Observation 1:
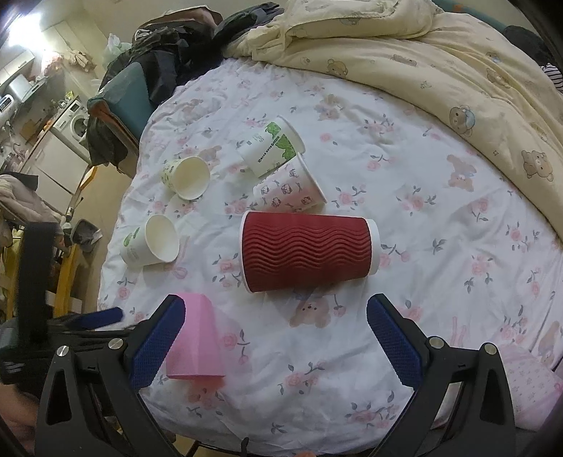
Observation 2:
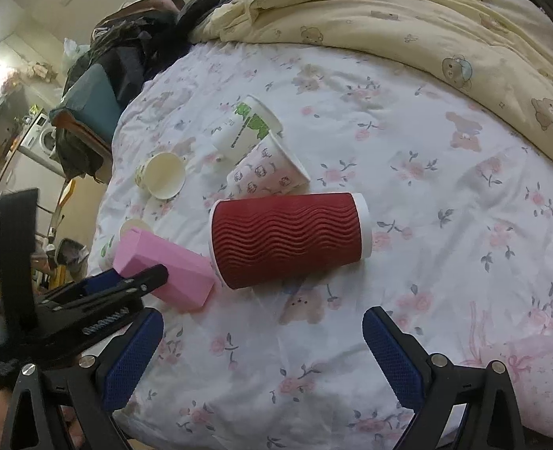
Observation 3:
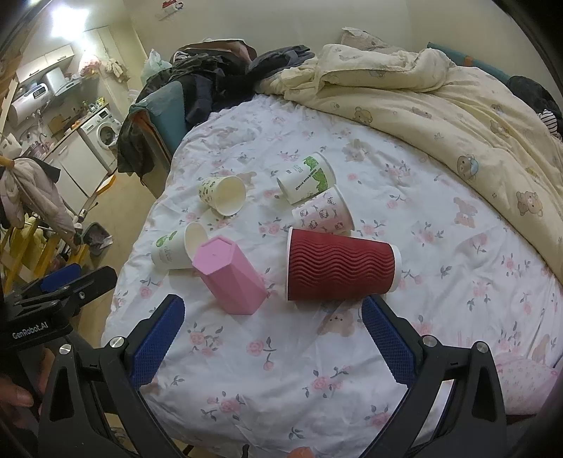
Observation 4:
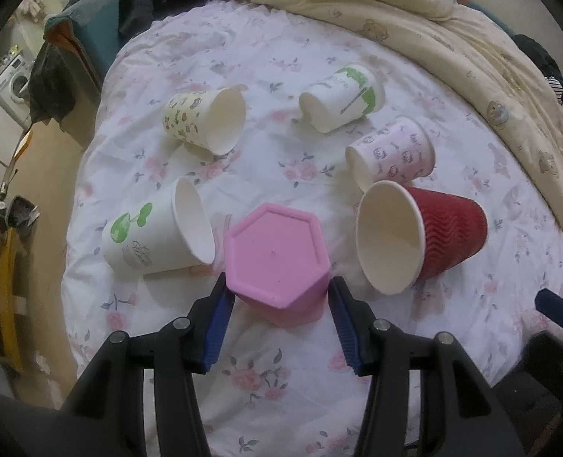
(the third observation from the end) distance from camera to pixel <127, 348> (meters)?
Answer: Roughly 0.069 m from the viewpoint.
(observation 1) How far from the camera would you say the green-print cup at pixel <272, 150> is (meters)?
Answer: I'd estimate 0.290 m.
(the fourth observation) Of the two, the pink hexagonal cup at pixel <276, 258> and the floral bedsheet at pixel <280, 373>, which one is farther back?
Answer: the floral bedsheet
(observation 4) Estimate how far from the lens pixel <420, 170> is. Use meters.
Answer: About 0.177 m from the camera.
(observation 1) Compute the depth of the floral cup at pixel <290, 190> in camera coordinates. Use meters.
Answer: Its depth is about 0.241 m.
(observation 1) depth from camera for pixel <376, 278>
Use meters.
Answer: Depth: 0.219 m.
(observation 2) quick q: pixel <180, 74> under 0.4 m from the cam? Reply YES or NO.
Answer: NO.
